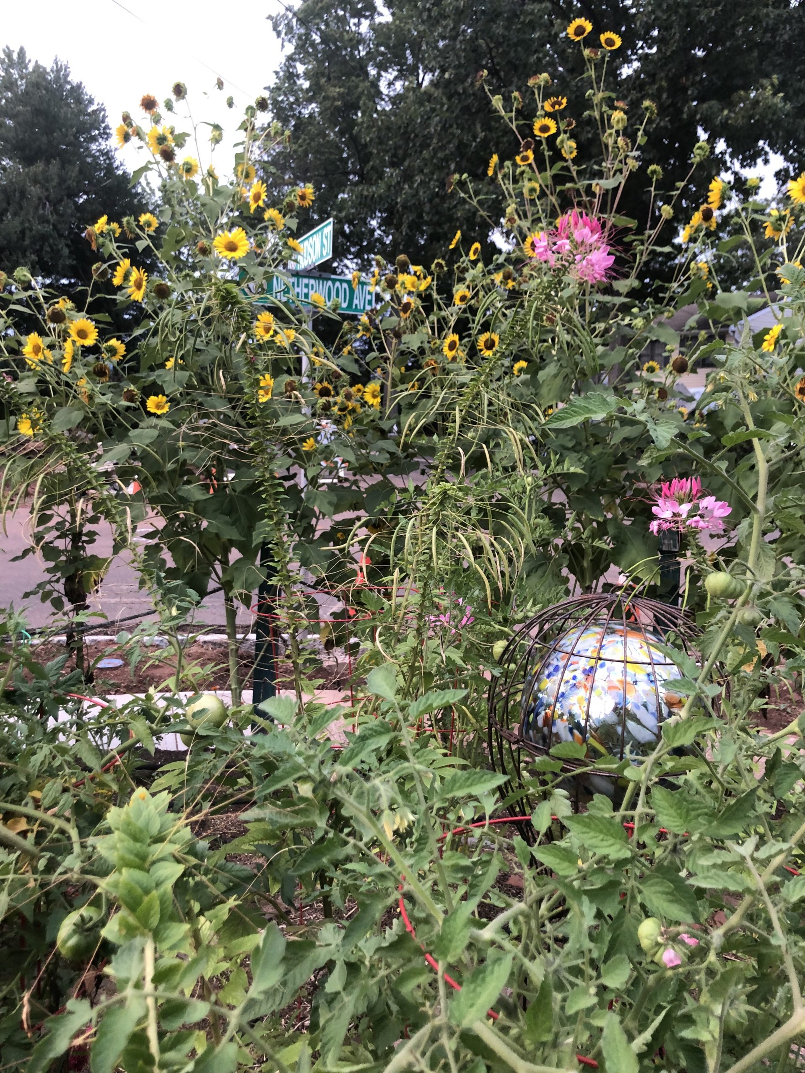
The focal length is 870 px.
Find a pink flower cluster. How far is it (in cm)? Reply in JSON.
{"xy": [573, 247], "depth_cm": 176.4}
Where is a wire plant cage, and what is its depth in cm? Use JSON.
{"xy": [585, 689], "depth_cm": 125.2}
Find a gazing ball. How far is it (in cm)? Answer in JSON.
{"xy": [599, 691], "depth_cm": 124.4}
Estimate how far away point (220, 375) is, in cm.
184.6
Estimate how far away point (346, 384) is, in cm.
213.0
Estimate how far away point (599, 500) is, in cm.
188.6
